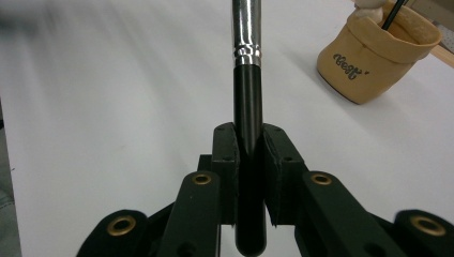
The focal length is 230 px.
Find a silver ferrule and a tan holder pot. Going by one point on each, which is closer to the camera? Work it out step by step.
Silver ferrule: pixel (246, 14), depth ≈ 8.6 cm
Tan holder pot: pixel (371, 55), depth ≈ 21.2 cm
Comparison: 8.6 < 21.2
Closer: silver ferrule
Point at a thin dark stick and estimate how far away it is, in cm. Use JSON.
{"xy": [396, 11], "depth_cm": 22.6}
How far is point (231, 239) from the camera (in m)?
0.153
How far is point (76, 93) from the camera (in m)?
0.206
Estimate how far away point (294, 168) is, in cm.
7.0
